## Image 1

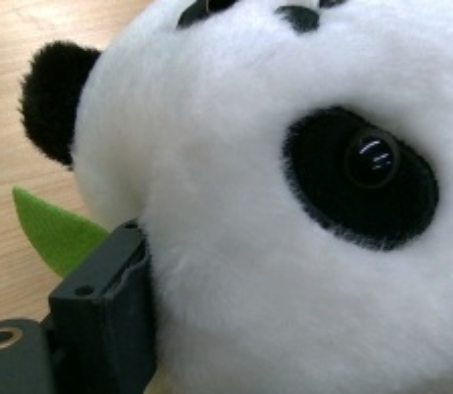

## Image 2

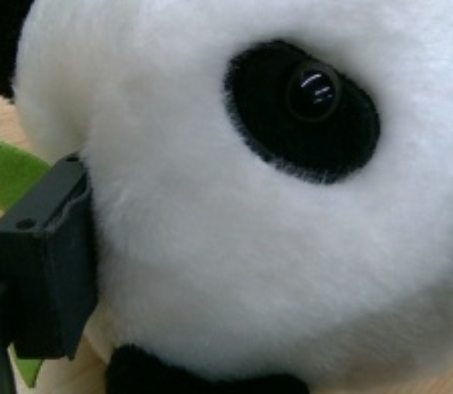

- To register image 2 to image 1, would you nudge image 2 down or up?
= down
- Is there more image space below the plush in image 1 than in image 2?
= no
